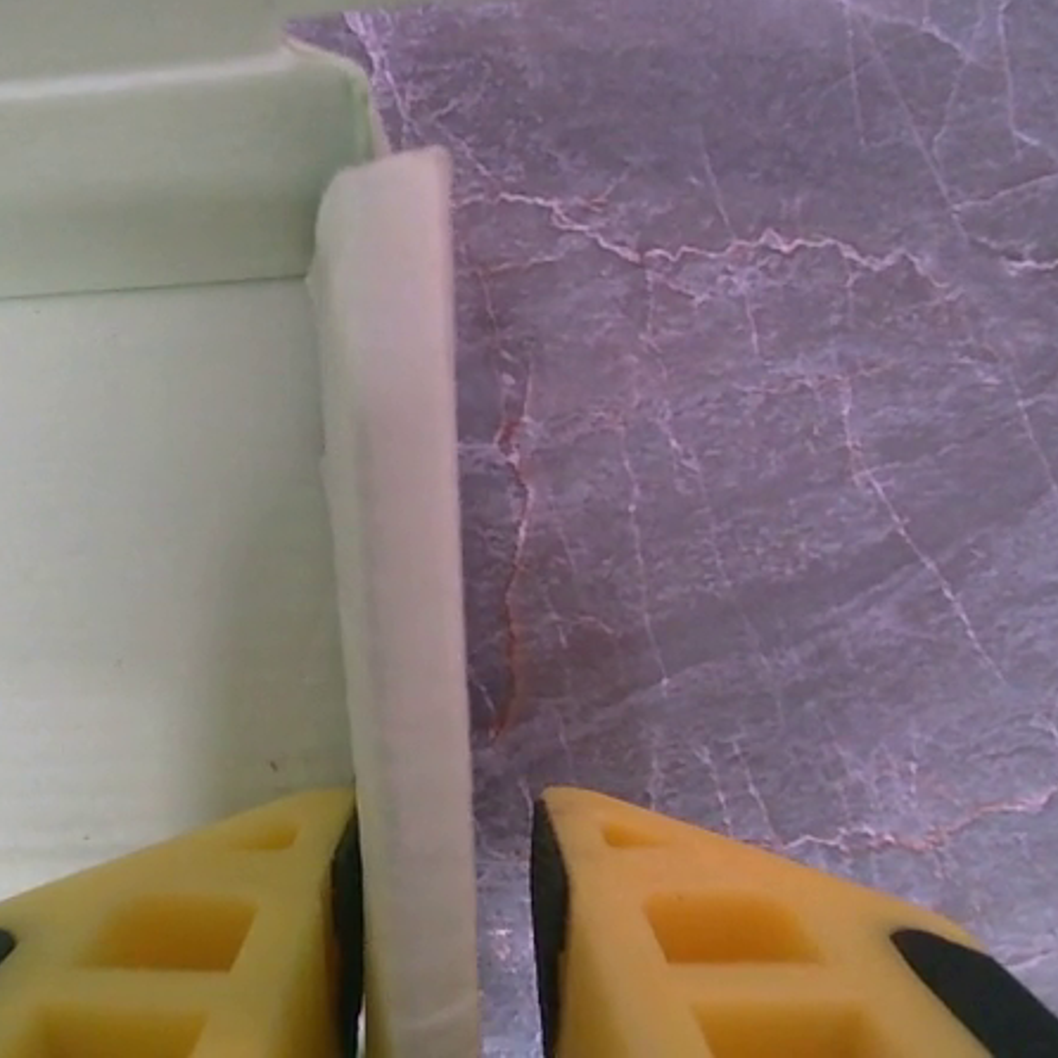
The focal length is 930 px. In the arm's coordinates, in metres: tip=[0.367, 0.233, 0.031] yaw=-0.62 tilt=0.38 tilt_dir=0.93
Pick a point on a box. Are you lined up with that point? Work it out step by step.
Box: pixel (72, 511)
Where the gripper would land: (452, 829)
Error right in the picture ~ -0.041 m
Error up in the picture ~ 0.031 m
Picture right, in the arm's axes = (cos(yaw), sin(yaw)) = (cos(-0.62), sin(-0.62)) = (0.814, -0.581)
Picture up, in the arm's axes = (-sin(yaw), cos(yaw)) = (0.581, 0.814)
Move = error right * picture right + error up * picture up = -0.041 * (0.814, -0.581) + 0.031 * (0.581, 0.814) = (-0.015, 0.049) m
New position = tip + move = (0.367, 0.233) + (-0.015, 0.049) = (0.352, 0.282) m
Distance to move = sqrt((-0.015)**2 + 0.049**2) = 0.051 m
Lined up (within 0.02 m)? 0.051 >= 0.02, so no
